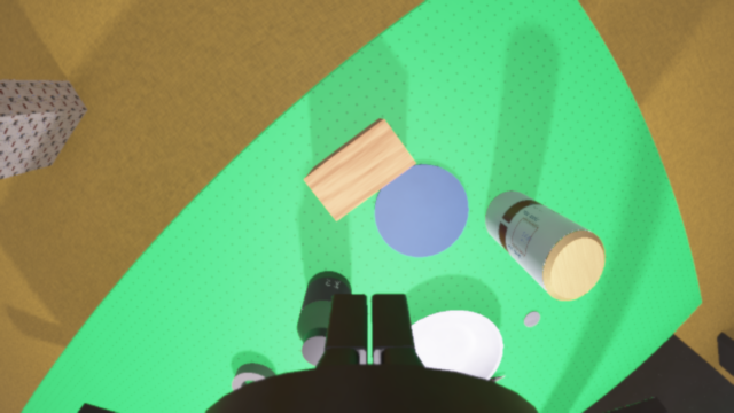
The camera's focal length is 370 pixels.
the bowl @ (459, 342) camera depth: 38.4 cm
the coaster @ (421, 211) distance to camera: 34.6 cm
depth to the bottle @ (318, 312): 28.9 cm
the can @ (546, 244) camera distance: 23.1 cm
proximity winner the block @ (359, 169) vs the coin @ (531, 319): The block
